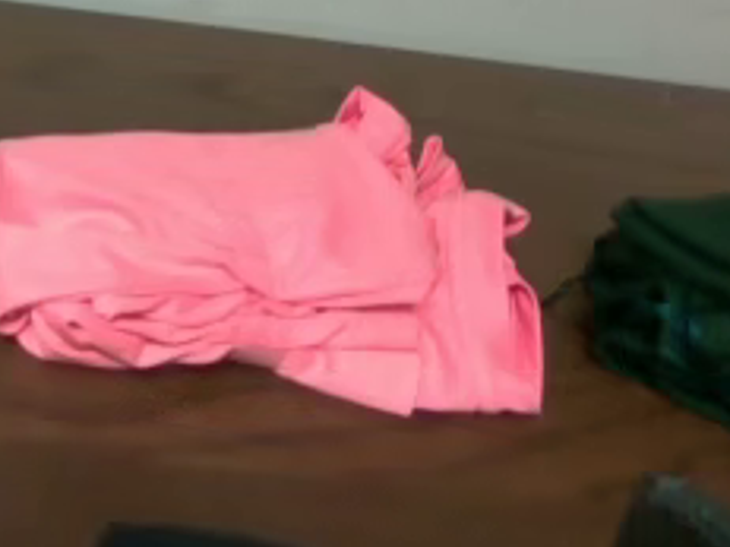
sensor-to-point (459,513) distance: 35 centimetres.
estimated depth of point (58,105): 48 centimetres.
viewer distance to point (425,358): 38 centimetres.
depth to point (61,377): 34 centimetres.
